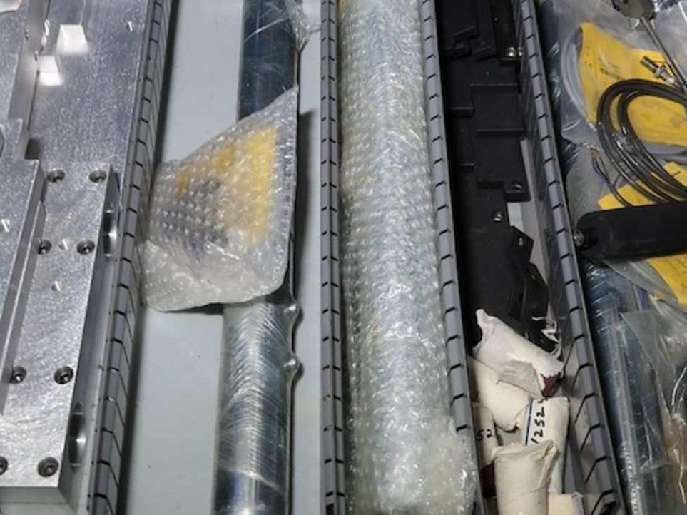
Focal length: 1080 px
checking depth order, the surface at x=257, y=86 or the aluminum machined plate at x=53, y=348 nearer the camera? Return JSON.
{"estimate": "aluminum machined plate at x=53, y=348"}
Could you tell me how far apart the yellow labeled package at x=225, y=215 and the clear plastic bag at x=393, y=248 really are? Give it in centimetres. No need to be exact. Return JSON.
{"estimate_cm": 12}
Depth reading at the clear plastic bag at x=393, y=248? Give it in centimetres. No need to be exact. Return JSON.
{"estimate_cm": 75}
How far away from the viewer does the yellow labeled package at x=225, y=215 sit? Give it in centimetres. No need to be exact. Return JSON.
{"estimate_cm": 72}
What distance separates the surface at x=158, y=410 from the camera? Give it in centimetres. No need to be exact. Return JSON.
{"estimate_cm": 73}
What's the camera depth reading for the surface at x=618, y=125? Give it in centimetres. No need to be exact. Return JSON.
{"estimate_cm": 81}
